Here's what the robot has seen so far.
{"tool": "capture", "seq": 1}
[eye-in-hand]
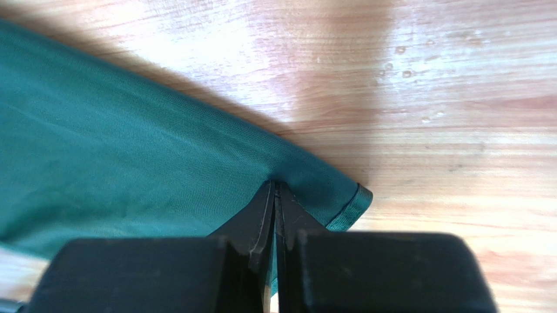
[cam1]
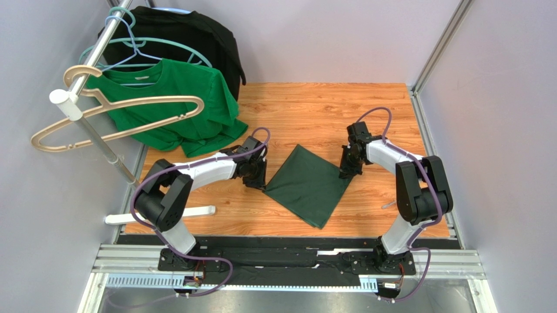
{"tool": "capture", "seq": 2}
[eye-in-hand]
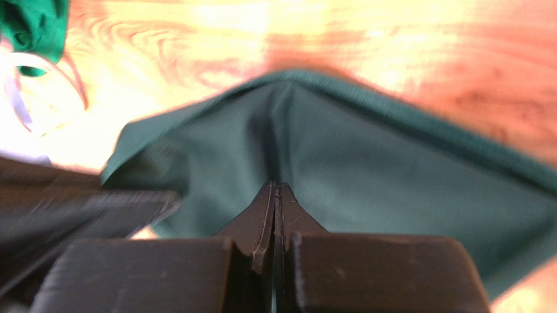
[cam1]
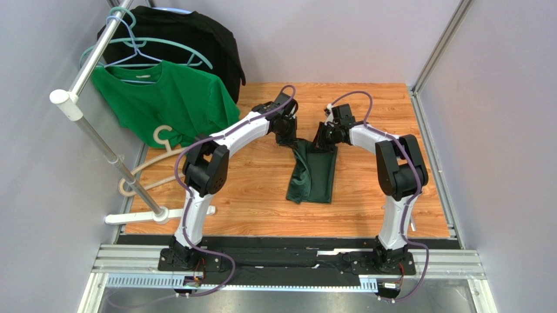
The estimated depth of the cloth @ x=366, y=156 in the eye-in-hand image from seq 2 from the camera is 134 millimetres.
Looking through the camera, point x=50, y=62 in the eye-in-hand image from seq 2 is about 316 millimetres away.
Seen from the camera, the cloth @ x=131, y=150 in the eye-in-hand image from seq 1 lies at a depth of 156 millimetres.
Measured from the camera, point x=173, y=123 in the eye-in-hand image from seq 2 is 157 millimetres away.
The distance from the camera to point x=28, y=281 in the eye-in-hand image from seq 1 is 334 millimetres.
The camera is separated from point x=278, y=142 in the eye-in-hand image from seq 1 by 132 millimetres.
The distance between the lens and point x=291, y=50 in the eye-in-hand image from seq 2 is 142 millimetres.
